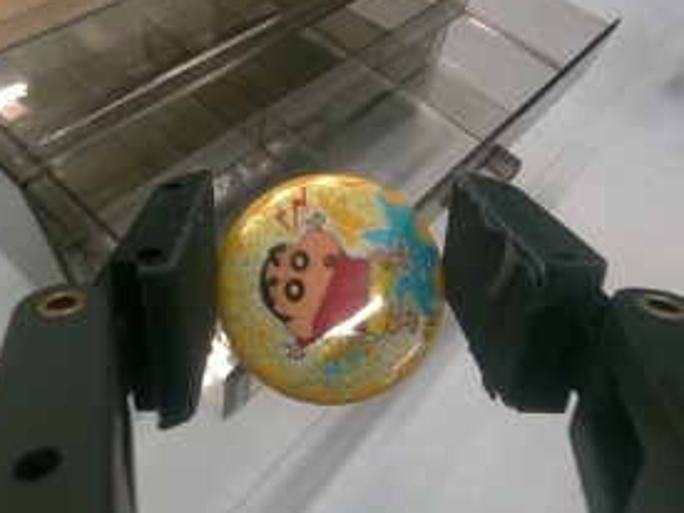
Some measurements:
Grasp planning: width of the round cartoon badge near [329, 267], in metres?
~0.040 m

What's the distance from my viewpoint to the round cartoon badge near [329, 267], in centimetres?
~9.4 cm

